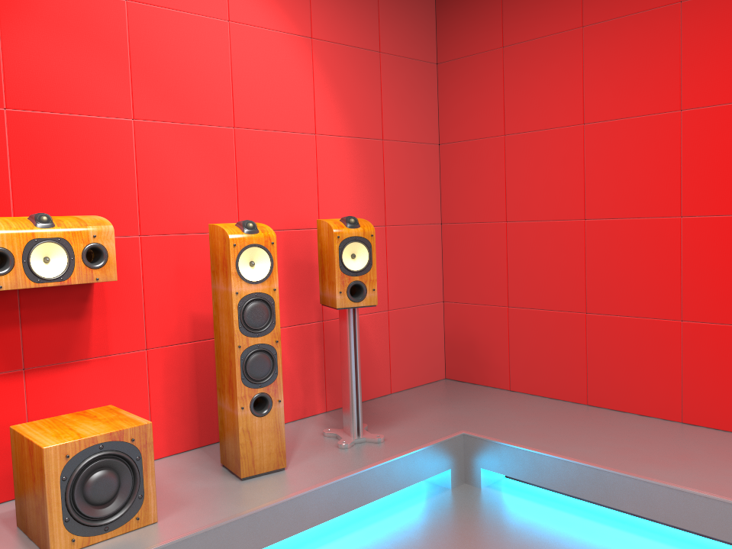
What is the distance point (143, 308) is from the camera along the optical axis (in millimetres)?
2976

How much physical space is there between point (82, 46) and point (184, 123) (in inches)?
20.3

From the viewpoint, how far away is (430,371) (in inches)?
168

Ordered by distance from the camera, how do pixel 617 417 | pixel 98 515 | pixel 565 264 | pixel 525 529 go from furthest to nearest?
pixel 565 264
pixel 617 417
pixel 525 529
pixel 98 515

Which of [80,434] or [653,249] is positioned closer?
[80,434]

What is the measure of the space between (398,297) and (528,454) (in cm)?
136

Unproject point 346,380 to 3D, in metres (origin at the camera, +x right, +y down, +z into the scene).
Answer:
(-0.09, 0.50, 3.19)

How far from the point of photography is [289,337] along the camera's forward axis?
11.5 feet

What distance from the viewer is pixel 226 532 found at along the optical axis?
237 centimetres

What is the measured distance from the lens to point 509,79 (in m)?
3.85

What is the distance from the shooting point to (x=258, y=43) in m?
3.33

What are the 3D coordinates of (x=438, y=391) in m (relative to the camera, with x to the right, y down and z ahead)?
(0.44, 0.70, 4.07)

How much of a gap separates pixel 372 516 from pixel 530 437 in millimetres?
820

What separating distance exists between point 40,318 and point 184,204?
78cm

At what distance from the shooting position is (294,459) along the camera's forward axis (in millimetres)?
2980

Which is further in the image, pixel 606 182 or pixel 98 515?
pixel 606 182

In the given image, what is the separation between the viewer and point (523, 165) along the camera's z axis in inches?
151

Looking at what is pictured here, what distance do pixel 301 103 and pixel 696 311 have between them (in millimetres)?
2202

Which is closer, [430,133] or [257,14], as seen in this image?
[257,14]

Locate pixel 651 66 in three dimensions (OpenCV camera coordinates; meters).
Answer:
(1.38, -1.01, 3.25)

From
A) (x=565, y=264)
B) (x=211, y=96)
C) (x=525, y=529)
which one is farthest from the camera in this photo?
(x=565, y=264)

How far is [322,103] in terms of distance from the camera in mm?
3613

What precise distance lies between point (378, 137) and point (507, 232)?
933 millimetres
